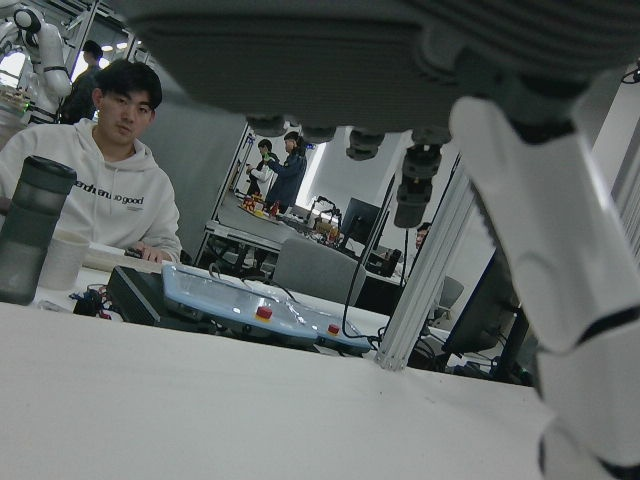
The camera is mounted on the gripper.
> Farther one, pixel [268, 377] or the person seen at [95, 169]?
The person seen at [95, 169].
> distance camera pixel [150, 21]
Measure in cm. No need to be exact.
8 cm.
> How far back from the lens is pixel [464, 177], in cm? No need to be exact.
89 cm.
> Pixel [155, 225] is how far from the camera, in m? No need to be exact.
1.59 m.
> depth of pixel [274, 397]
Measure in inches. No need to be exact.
24 in.
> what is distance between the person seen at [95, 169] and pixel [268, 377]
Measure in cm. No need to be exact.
115 cm.
